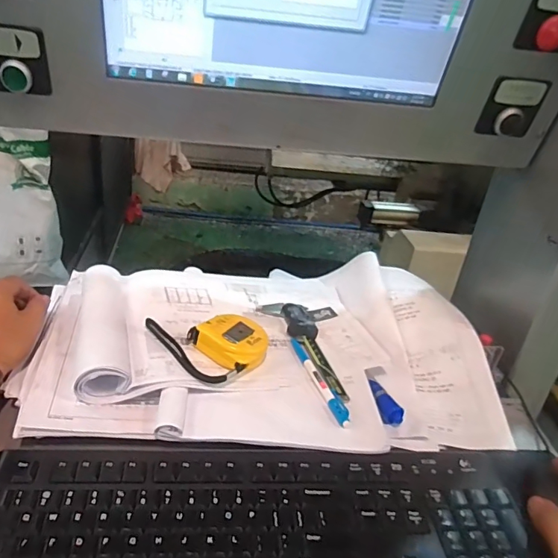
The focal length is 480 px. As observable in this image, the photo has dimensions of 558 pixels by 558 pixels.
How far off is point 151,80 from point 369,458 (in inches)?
16.63

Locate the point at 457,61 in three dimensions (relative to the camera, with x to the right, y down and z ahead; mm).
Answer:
(178, -217, 517)

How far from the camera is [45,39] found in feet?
1.459

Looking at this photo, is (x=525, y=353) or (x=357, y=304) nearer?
(x=525, y=353)

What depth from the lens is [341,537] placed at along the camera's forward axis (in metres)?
0.355

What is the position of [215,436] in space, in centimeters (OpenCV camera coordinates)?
(-5.8, 14.2, 41.5)

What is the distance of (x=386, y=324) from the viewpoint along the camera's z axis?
61.5 centimetres

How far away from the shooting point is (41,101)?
1.554 feet

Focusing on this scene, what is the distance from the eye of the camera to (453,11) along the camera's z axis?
49.1cm

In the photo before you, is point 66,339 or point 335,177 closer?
point 66,339

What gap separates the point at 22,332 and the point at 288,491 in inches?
12.35

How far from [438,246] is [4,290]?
134.3 centimetres

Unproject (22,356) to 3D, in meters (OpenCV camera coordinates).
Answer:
(-0.264, 0.080, 0.464)

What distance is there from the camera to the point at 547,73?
53.3 centimetres

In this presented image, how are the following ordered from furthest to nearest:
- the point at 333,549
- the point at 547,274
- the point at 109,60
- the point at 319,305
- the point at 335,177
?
the point at 335,177
the point at 319,305
the point at 547,274
the point at 109,60
the point at 333,549

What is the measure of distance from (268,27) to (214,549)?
46.3cm

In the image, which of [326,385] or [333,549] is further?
[326,385]

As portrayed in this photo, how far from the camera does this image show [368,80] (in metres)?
0.518

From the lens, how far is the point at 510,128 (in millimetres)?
559

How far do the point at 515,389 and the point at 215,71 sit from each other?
0.492m

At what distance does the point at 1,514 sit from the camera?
0.329 m

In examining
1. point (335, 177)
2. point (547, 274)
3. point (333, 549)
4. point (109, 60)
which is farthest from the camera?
point (335, 177)
